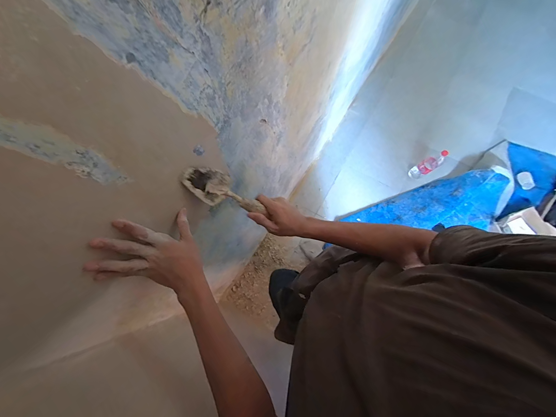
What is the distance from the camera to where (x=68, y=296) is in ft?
1.363

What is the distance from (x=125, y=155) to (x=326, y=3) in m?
0.516

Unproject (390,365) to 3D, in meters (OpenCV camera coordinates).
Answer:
(0.097, 0.135, 0.210)

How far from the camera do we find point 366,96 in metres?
1.708

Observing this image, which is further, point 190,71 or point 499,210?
point 499,210

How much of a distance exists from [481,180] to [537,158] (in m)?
0.544

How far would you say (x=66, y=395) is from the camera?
335 mm

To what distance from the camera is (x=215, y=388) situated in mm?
359

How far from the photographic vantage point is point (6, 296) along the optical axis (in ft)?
1.118

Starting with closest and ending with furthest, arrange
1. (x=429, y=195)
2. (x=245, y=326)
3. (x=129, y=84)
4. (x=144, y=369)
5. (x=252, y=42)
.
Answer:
1. (x=129, y=84)
2. (x=252, y=42)
3. (x=144, y=369)
4. (x=245, y=326)
5. (x=429, y=195)

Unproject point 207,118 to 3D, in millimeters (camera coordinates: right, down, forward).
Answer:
(-105, -135, 365)

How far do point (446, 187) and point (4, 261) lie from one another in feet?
5.935

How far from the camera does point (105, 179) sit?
10.39 inches

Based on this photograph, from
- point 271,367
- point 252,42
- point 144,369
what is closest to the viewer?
point 252,42

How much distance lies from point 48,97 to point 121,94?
61mm

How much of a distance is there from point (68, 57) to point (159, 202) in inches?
8.53

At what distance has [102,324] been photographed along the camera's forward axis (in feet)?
1.454

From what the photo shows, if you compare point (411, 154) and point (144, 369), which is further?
point (411, 154)

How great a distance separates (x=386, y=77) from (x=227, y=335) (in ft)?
6.507

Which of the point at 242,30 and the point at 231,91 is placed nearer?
the point at 242,30

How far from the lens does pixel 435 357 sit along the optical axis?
0.192m

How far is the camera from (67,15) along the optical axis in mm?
168

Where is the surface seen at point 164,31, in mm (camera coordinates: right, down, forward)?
(-109, -170, 235)
